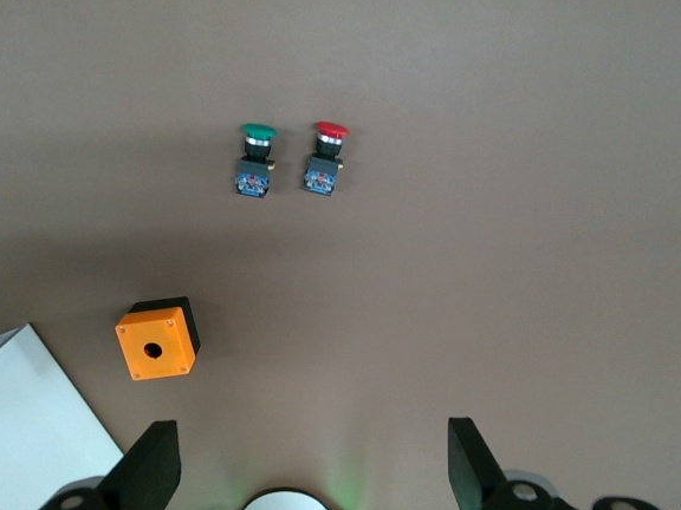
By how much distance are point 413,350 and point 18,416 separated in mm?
491

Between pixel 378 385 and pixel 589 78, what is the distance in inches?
18.78

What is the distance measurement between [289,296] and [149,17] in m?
0.357

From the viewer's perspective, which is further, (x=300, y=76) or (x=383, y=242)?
(x=383, y=242)

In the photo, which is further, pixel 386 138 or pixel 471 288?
pixel 471 288

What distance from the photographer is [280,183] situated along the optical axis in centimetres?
55.4

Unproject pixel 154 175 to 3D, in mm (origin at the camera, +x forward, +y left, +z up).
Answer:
(543, 220, 94)

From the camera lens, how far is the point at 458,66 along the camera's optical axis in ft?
1.688

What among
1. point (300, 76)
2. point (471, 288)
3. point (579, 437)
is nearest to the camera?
point (300, 76)

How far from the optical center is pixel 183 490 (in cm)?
71.3

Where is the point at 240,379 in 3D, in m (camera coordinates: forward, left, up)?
(0.646, 0.141, -0.177)

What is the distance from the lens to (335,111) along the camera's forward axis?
1.729ft

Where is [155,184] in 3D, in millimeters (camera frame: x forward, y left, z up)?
(547, 221, 84)

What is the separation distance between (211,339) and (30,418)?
22.3 cm

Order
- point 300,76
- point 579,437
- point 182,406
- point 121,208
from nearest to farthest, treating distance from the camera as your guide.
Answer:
point 300,76 → point 121,208 → point 182,406 → point 579,437

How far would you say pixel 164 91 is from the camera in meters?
0.512

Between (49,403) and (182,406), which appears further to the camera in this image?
(182,406)

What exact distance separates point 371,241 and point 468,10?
0.926ft

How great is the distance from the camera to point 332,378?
2.141 ft

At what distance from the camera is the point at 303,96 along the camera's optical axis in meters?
0.520

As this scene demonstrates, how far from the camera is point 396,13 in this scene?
493mm

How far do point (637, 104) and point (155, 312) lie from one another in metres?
0.634

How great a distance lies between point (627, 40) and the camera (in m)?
0.512
